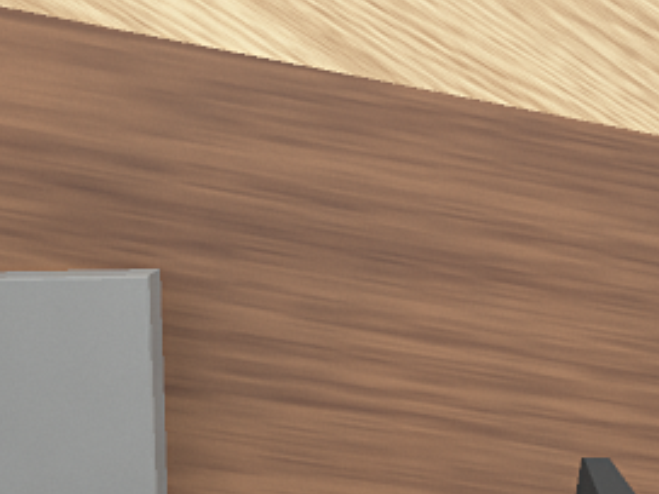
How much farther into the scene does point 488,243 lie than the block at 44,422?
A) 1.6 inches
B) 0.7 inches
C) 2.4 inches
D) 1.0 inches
A
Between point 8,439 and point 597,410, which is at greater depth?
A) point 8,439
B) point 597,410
B
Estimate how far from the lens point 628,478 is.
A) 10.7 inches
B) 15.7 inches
A
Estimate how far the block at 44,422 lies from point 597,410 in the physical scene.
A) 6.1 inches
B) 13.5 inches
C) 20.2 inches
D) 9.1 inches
A
